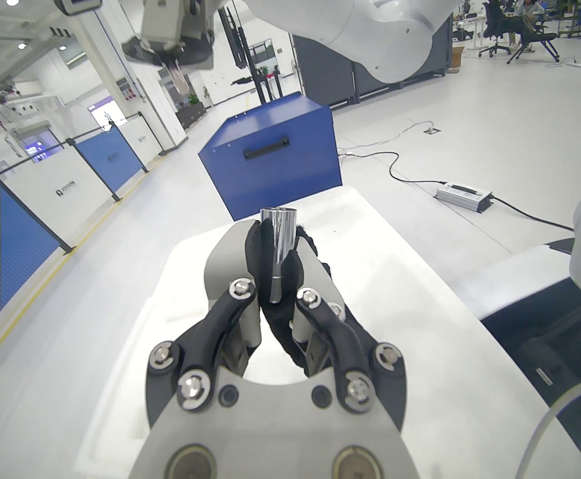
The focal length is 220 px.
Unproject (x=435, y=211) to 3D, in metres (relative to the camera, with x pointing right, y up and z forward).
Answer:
(0.975, 0.201, 1.308)

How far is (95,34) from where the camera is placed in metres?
3.716

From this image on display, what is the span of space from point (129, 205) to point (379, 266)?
4072 mm

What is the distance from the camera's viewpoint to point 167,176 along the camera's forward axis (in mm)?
3976

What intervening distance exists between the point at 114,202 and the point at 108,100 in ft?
9.868

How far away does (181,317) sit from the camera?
0.424 meters

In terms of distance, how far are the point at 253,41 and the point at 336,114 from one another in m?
3.865

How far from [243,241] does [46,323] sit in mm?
2672

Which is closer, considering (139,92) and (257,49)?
(139,92)

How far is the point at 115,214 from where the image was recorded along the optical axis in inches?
131.58

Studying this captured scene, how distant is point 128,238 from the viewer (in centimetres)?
244.3

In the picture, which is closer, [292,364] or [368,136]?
[292,364]

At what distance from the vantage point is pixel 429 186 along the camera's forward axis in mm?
1499

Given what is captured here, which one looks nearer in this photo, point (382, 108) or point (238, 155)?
point (238, 155)

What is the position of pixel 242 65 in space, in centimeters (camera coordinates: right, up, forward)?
(-35.8, 181.0, 212.1)

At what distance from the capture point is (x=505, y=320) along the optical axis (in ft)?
1.682

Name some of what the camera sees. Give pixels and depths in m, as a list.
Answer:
- lock (277, 231): 0.116 m

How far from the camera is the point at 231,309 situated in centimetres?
8.1
